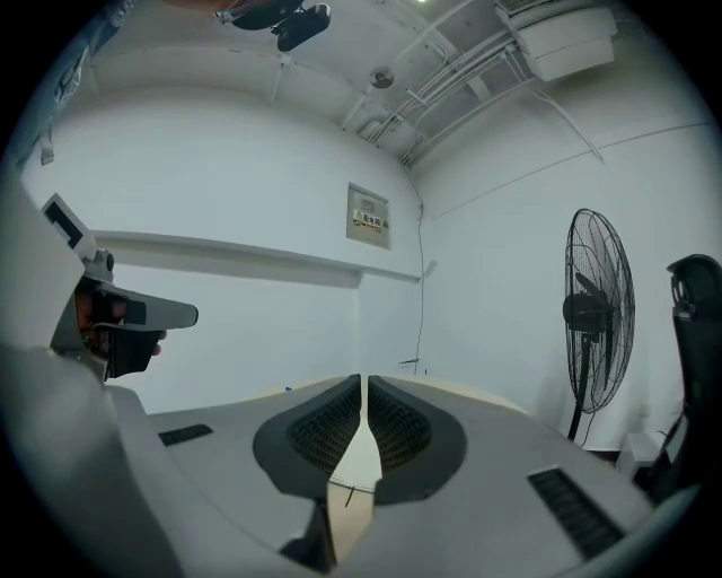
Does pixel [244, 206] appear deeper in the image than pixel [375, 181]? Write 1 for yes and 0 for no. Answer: 0
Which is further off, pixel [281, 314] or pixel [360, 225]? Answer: pixel [360, 225]
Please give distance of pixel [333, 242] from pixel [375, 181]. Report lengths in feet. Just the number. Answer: 3.0
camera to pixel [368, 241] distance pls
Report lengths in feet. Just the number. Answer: 4.7
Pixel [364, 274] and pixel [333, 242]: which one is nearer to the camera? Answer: pixel [333, 242]
